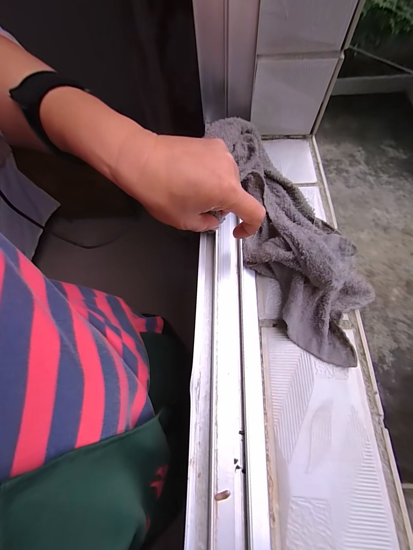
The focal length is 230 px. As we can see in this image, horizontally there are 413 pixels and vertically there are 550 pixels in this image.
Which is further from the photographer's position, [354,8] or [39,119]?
[354,8]

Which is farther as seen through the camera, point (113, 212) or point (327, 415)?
point (113, 212)

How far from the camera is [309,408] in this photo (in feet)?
0.754

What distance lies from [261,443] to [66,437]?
16.8cm

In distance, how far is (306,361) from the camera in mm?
249

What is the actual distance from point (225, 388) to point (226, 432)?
0.037 m

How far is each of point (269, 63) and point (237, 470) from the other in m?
0.455

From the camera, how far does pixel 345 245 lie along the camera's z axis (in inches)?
10.46

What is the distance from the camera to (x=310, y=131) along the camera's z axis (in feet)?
1.221

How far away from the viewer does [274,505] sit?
0.670 ft

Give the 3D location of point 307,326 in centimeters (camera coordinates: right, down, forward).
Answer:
(11.3, 5.8, 26.2)

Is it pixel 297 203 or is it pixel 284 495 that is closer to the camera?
pixel 284 495

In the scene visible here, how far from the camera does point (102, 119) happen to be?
0.621 feet

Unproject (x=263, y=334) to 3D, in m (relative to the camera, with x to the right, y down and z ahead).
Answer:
(0.065, 0.067, 0.266)

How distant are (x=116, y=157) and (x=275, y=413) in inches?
10.66

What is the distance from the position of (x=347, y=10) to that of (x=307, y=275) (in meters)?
0.287

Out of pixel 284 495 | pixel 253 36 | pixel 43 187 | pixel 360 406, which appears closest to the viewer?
pixel 284 495

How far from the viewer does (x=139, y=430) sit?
202 millimetres

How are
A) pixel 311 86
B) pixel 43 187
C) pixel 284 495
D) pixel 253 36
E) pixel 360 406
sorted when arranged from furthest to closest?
pixel 43 187, pixel 311 86, pixel 253 36, pixel 360 406, pixel 284 495

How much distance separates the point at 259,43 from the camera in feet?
0.914

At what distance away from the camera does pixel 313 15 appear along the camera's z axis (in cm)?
25.3

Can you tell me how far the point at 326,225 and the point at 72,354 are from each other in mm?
311

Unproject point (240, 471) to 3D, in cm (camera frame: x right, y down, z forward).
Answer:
(3.0, 17.2, 20.5)
